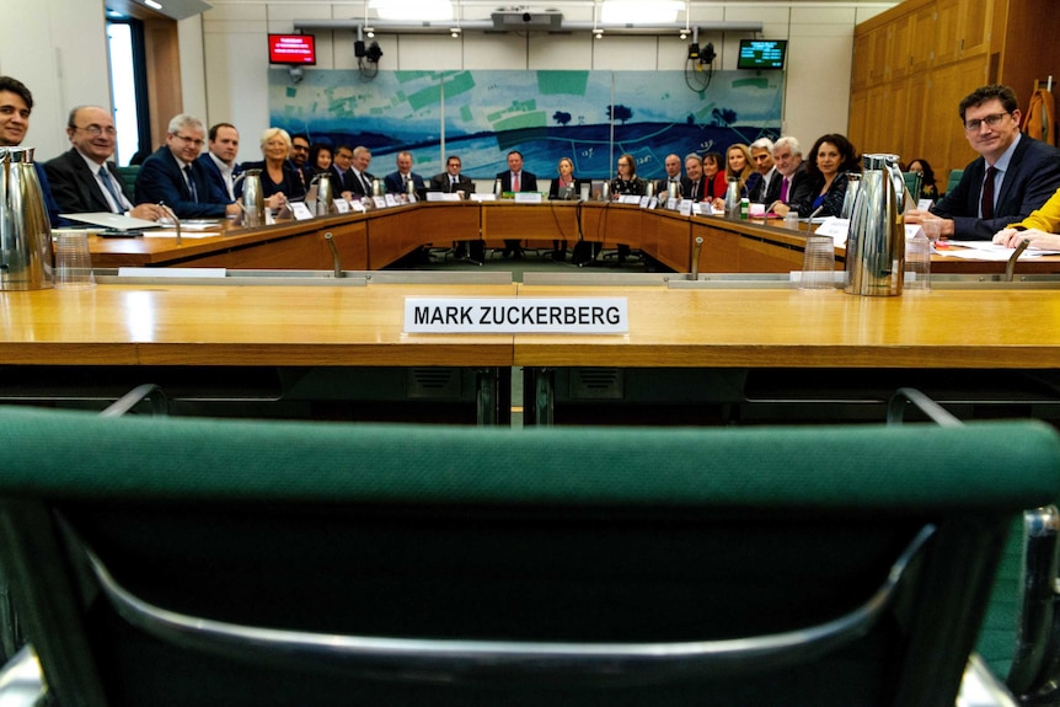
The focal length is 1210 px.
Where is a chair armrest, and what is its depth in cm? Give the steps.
Pixel: (920, 405)
Opposite edges: (888, 401), (963, 423)
Span in the image = √((963 − 888)² + (423 − 401)²) = 78 px
Real span ≈ 10.4 cm
Depth = focal length × real span / span in the image = 1210 × 10.4 / 78 = 161.3 cm
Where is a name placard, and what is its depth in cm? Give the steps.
Pixel: (515, 315)
Opposite edges: (405, 315), (628, 315)
Span in the image = 628 − 405 = 223 px
Real span ≈ 30.5 cm
Depth = focal length × real span / span in the image = 1210 × 30.5 / 223 = 165.5 cm
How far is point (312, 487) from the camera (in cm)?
107.0
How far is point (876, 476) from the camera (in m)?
1.070
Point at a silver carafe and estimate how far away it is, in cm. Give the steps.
Pixel: (877, 231)
Opposite edges: (872, 294), (883, 155)
Span in the image = √((883 − 872)² + (294 − 155)²) = 139 px
Real span ≈ 22.0 cm
Depth = focal length × real span / span in the image = 1210 × 22.0 / 139 = 191.5 cm
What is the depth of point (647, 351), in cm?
159.7
